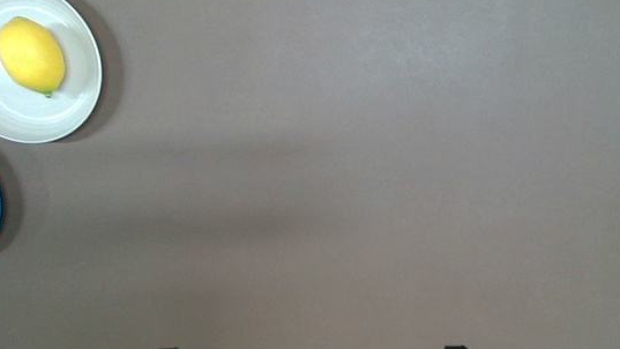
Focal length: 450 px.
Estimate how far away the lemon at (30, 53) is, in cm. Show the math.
Real size ≈ 7.4 cm
Edges: (16, 82), (44, 26)
Apparent size = √((44 − 16)² + (82 − 26)²) = 63 px
Depth = focal length × real size / apparent size = 450 × 7.4 / 63 = 52.9 cm
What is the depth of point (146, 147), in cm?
60.8
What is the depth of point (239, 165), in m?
0.62
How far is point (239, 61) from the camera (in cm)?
58.4
